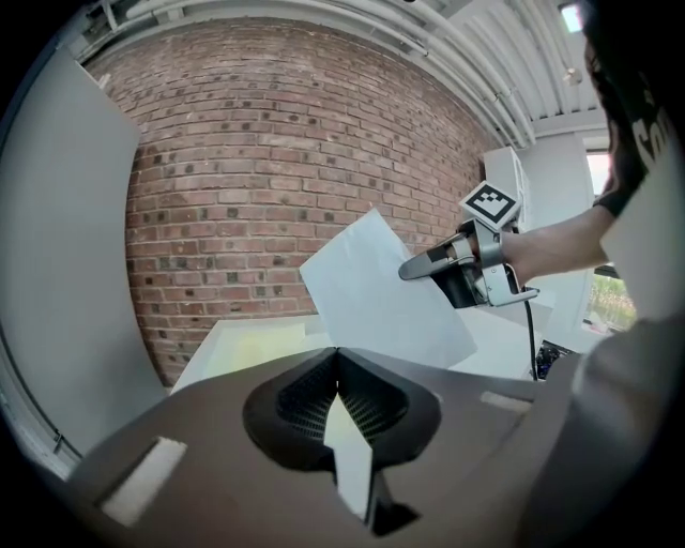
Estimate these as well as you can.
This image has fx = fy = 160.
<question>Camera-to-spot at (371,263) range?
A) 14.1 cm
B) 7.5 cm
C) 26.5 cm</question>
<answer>C</answer>
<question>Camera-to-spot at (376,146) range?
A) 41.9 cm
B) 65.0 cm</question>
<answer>B</answer>
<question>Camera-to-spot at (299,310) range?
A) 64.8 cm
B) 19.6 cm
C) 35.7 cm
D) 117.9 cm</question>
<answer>A</answer>
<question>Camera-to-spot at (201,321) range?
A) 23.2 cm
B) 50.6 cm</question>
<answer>B</answer>
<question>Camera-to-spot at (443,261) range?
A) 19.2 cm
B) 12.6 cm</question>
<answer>A</answer>
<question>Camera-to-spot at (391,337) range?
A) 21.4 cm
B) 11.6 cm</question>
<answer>A</answer>
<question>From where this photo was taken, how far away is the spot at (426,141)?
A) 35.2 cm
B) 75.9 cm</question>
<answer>B</answer>
